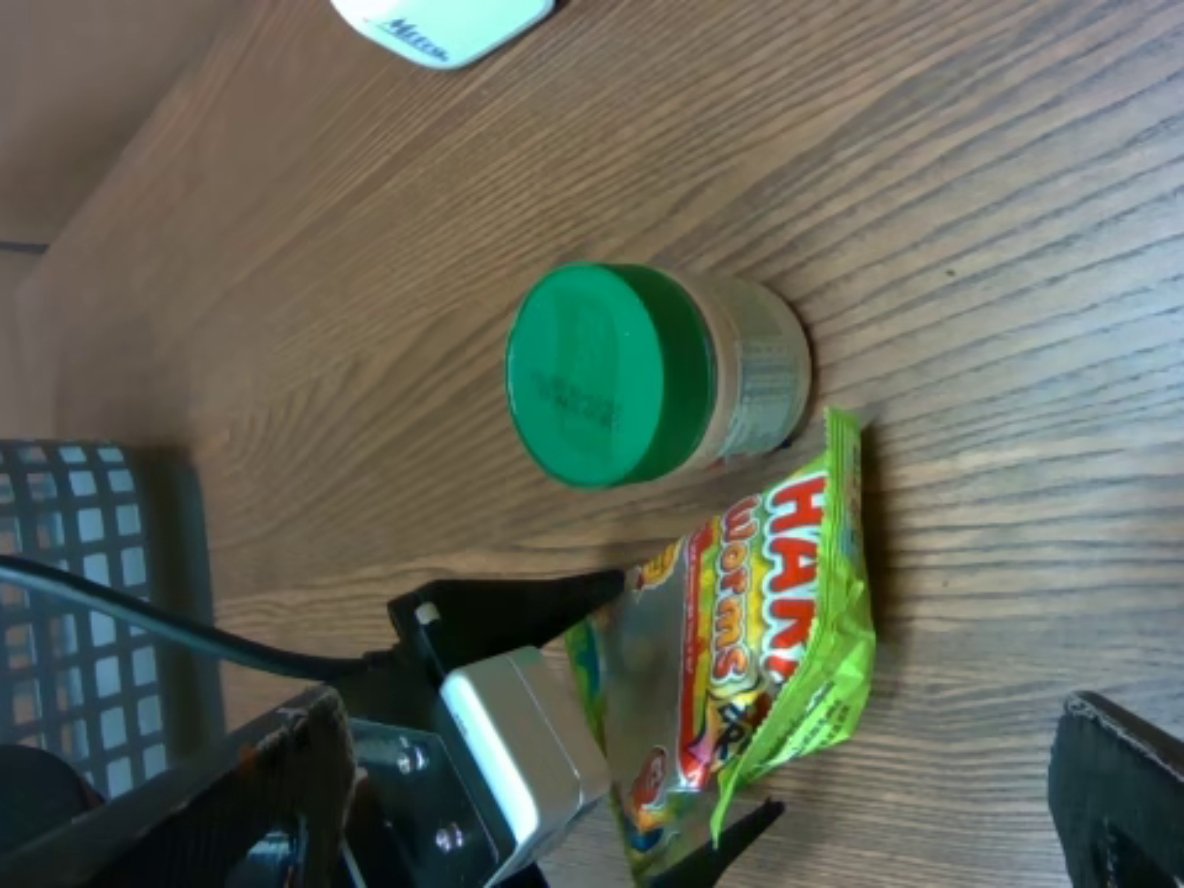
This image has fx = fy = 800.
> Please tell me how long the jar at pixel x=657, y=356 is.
100 mm
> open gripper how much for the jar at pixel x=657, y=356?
58 mm
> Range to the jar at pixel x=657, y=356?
214 mm
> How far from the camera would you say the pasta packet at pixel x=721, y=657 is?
239 mm
